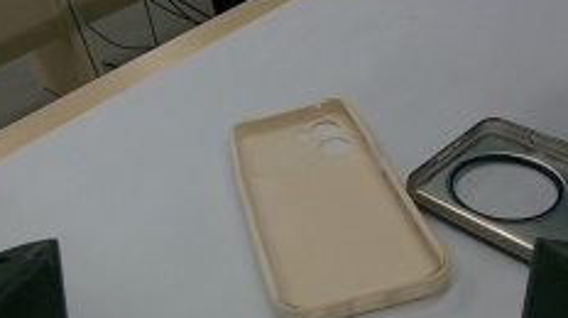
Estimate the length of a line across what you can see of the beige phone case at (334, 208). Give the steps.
Real size ≈ 8.5 cm
Opposite edges: (250, 232), (401, 190)
Size in pixels = sqrt((401 - 250)^2 + (232 - 190)^2) = 157 px
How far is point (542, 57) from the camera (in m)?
0.366
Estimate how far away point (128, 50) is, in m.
2.127
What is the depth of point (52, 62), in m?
1.909
